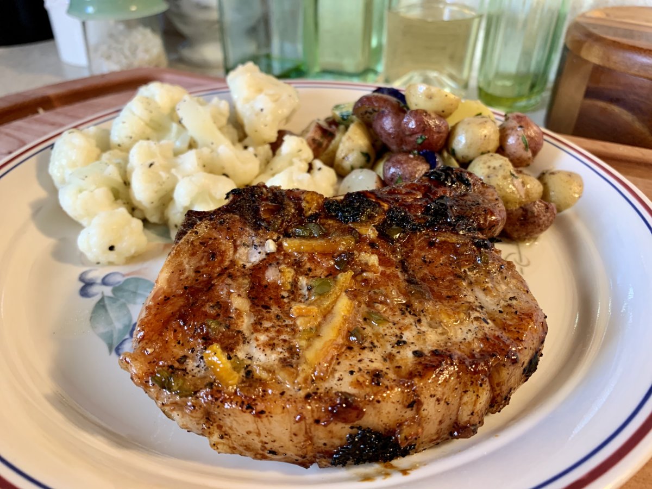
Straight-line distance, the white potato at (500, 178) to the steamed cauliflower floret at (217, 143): 14 centimetres.
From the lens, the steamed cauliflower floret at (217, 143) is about 35 centimetres away.
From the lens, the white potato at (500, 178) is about 32 centimetres away.
